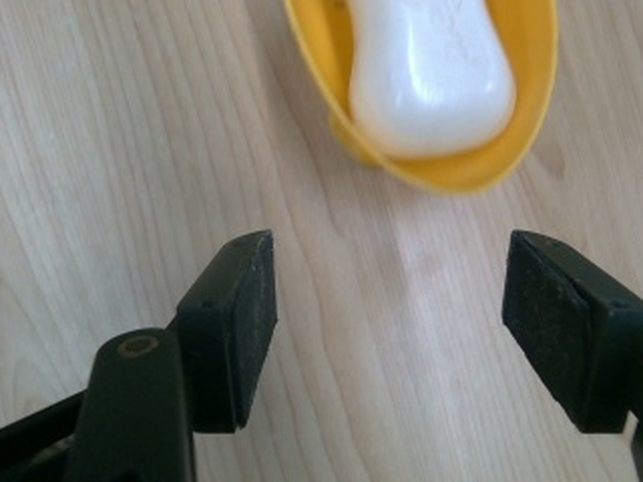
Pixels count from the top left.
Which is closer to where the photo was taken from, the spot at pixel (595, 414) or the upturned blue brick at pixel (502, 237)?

I can't spot any upturned blue brick.

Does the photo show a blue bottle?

no

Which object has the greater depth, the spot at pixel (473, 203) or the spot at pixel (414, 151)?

the spot at pixel (473, 203)

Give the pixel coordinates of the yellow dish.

(521, 99)

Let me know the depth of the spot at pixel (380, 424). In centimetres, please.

17.1 centimetres

